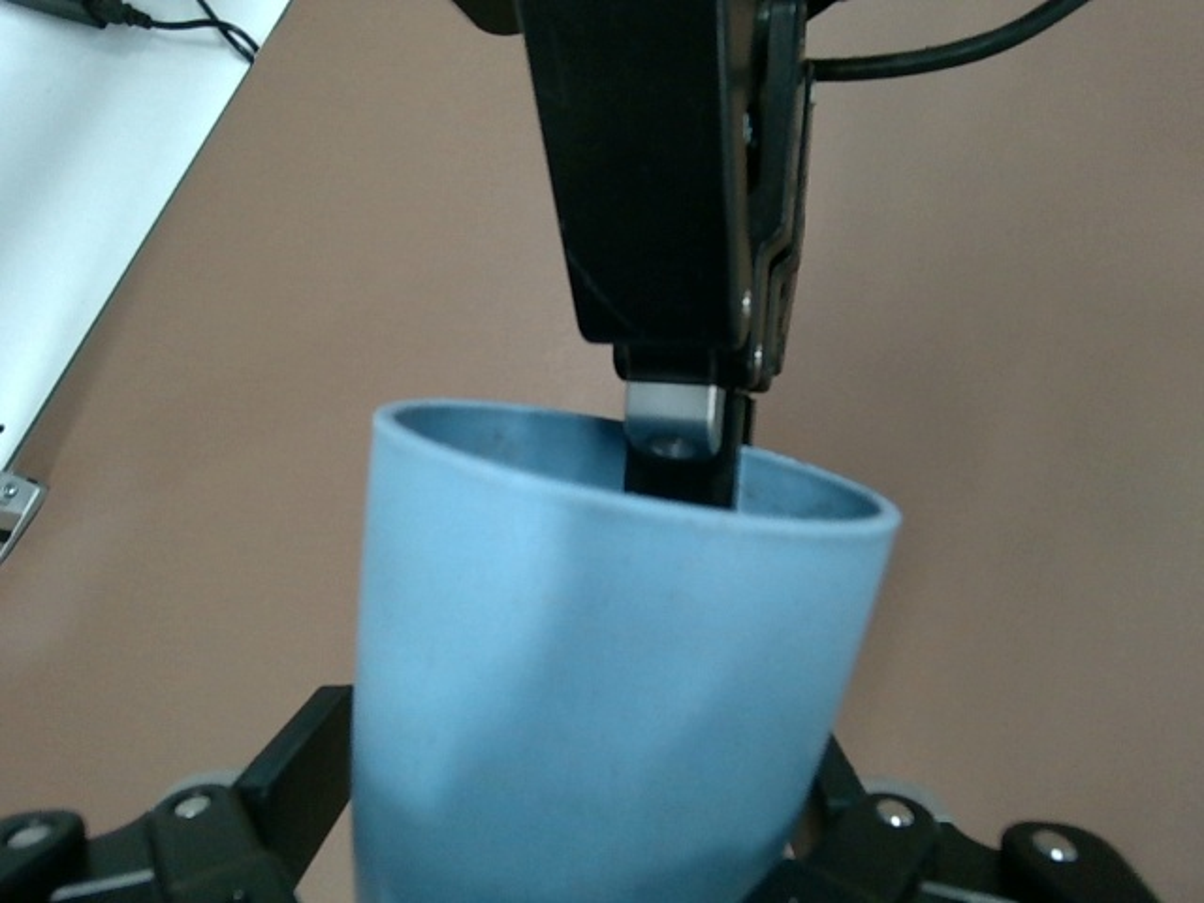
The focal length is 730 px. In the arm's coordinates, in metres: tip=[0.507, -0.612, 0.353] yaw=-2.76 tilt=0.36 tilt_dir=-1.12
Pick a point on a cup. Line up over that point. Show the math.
Cup: pixel (604, 672)
Going straight down, the gripper lands at: (562, 735)
Offset right in the image ~ 0.012 m
Offset up in the image ~ 0.014 m
Image right, in the arm's axes = (cos(yaw), sin(yaw)) = (cos(-2.76), sin(-2.76)) = (-0.928, -0.372)
Image up, in the arm's axes = (-sin(yaw), cos(yaw)) = (0.372, -0.928)
Move = offset right * image right + offset up * image up = 0.012 * (-0.928, -0.372) + 0.014 * (0.372, -0.928) = (-0.006, -0.017) m
New position = tip + move = (0.507, -0.612) + (-0.006, -0.017) = (0.501, -0.629) m
Length of the move = sqrt((-0.006)**2 + (-0.017)**2) = 0.018 m
Already lined up (within 0.02 m)? 0.018 < 0.02, so yes
